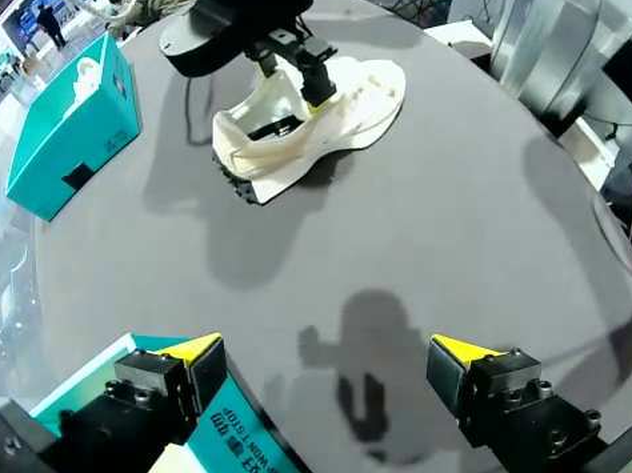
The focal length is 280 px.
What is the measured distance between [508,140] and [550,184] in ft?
0.314

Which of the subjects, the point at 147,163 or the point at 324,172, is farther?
the point at 147,163

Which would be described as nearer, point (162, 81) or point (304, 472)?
point (304, 472)

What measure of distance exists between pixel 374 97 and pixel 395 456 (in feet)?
1.414

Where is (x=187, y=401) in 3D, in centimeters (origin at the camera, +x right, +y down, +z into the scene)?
(-4.1, 5.1, 7.0)

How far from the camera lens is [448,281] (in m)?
0.292

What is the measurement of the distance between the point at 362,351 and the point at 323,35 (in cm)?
56.9

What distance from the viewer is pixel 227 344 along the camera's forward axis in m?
0.297

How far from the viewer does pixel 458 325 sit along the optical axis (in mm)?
275

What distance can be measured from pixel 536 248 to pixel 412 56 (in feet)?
1.299

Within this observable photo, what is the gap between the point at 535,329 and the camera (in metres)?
0.256

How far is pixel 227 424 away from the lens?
203 millimetres

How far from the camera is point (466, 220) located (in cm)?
31.3

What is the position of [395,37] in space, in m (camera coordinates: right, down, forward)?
(0.151, -0.404, 0.451)

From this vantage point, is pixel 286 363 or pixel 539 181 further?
pixel 539 181

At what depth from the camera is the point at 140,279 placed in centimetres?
33.7

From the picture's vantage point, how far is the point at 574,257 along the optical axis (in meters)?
0.274
